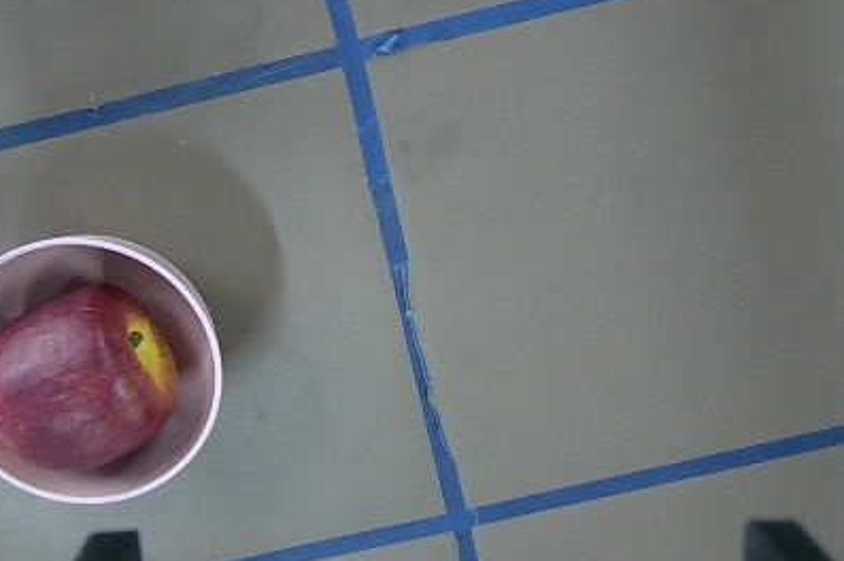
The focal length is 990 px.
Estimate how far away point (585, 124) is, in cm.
45.0
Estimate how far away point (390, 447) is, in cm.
48.4
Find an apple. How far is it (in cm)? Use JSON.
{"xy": [75, 370], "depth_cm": 41.6}
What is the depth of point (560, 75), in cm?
44.5
